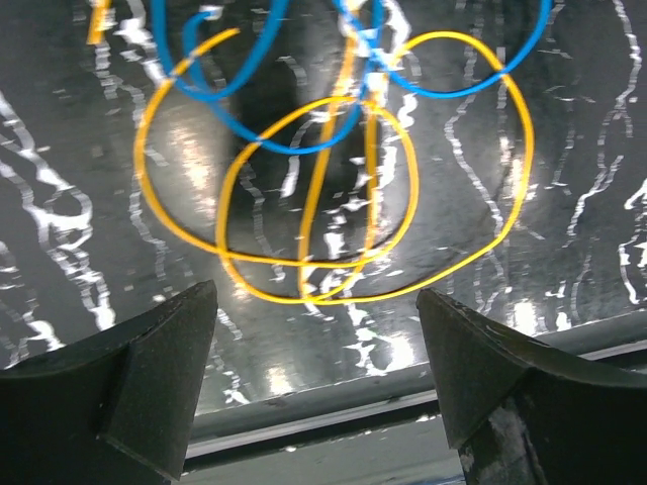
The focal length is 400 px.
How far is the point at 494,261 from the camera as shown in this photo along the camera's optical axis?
0.20 metres

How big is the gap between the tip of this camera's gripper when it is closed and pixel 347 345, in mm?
81

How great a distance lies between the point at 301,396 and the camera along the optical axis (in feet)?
0.78

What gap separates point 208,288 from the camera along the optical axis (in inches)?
5.42

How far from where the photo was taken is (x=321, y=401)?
0.24m

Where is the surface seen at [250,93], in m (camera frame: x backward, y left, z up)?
(-0.164, 0.031, 0.064)

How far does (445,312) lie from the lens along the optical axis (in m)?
0.12

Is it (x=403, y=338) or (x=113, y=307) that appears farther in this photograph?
(x=403, y=338)

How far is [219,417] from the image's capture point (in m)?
0.24

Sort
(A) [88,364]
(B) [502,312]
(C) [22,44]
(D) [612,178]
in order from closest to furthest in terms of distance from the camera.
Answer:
1. (A) [88,364]
2. (C) [22,44]
3. (D) [612,178]
4. (B) [502,312]

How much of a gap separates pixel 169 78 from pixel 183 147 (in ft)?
0.09

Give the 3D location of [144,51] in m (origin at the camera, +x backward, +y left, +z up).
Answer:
(-0.155, 0.072, 0.077)

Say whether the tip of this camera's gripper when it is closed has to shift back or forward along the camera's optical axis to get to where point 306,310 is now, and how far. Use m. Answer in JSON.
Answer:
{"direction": "forward", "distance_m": 0.059}

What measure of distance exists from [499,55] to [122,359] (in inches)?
6.98

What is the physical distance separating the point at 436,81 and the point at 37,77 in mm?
163

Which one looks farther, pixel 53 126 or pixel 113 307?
pixel 113 307

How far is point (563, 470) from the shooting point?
6.8cm

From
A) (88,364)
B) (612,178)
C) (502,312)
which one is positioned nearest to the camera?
(88,364)

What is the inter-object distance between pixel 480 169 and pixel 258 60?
0.11 metres

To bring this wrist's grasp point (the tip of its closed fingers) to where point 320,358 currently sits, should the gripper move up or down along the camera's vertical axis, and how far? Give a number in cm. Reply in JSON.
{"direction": "down", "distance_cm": 4.4}

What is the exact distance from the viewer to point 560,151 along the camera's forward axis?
0.605 feet

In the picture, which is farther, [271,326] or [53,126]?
[271,326]

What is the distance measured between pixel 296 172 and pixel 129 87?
7.6 cm

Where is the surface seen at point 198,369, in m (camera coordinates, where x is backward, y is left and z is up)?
(-0.125, 0.040, -0.039)

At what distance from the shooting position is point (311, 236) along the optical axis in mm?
192

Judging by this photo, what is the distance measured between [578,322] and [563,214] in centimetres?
7.2

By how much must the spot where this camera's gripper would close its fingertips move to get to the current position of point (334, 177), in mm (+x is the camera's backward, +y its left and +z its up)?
(-32, -6, 51)
